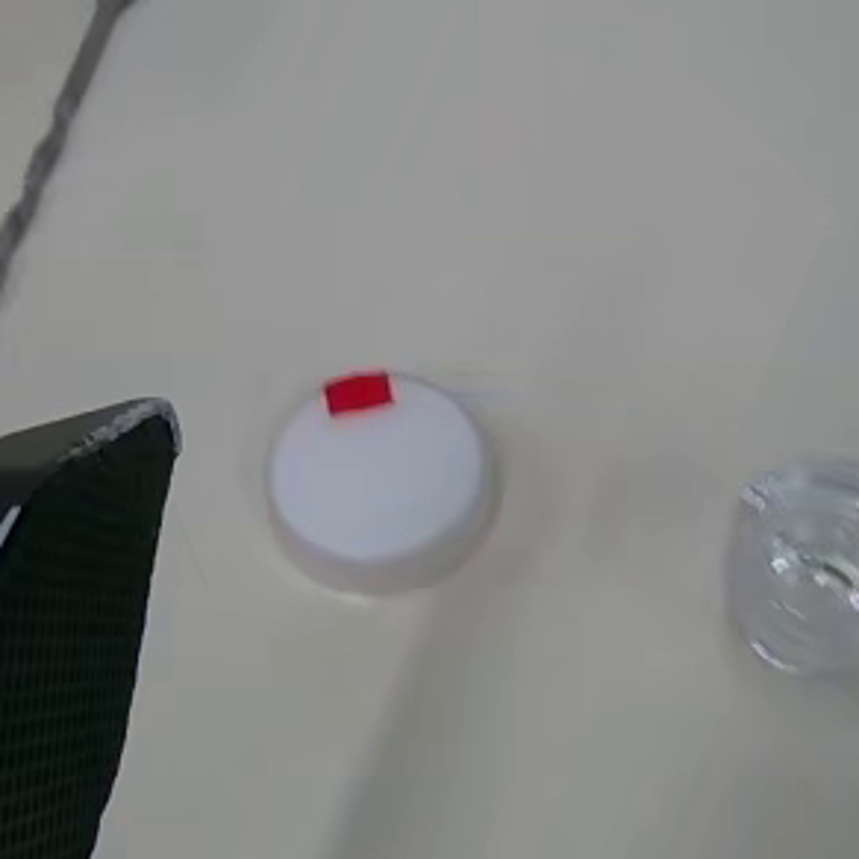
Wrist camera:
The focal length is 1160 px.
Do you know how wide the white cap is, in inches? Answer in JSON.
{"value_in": 1.5}

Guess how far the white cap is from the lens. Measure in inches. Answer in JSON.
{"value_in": 7.6}

